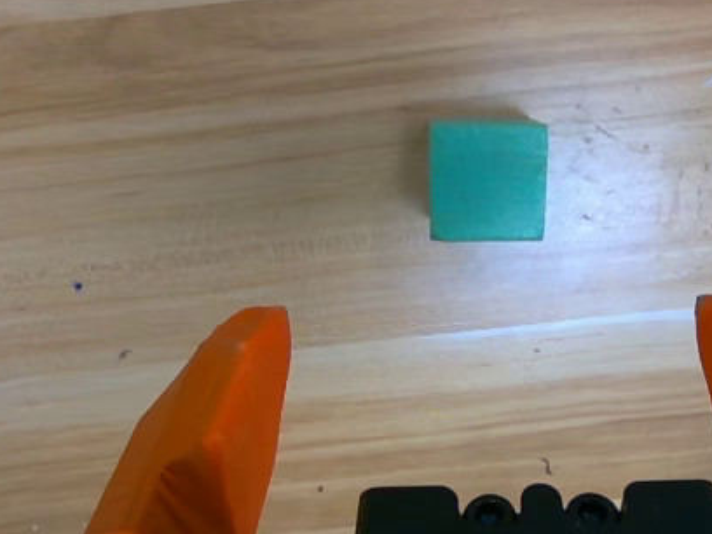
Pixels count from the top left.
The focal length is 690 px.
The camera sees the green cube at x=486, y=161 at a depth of 9.1 inches.
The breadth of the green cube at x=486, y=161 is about 1.5 inches.
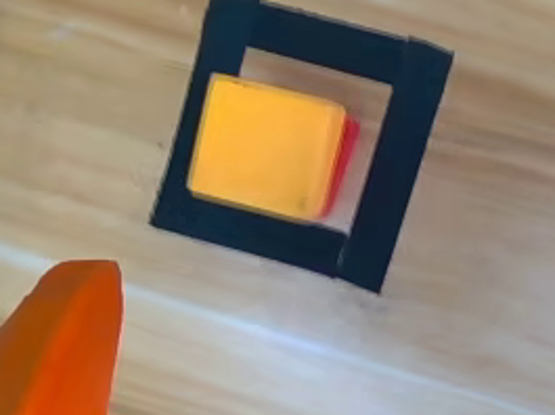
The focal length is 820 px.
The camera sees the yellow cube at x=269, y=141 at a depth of 10.2 inches.
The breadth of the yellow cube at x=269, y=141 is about 1.8 inches.
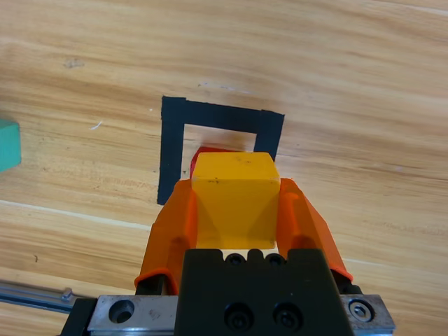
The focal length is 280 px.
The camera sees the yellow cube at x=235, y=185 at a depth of 5.2 inches.
